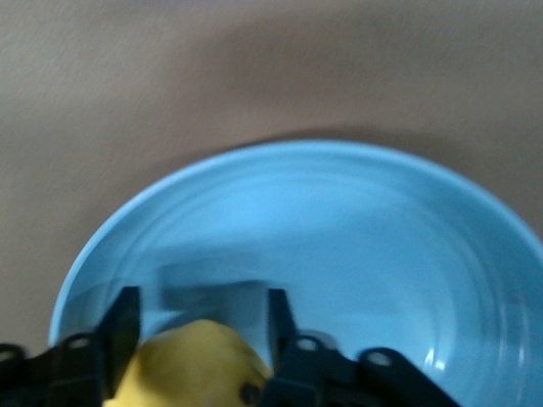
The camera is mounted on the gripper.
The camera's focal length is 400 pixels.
the light-blue plate at (362, 235) sideways correction:
right 62 millimetres
vertical error from the tool axis to the light-blue plate at (362, 235), wrist view:
up 33 millimetres
range to the light-blue plate at (362, 235):
155 millimetres
left-right and up-down from the gripper axis to the potato at (192, 368):
left 3 millimetres, down 8 millimetres
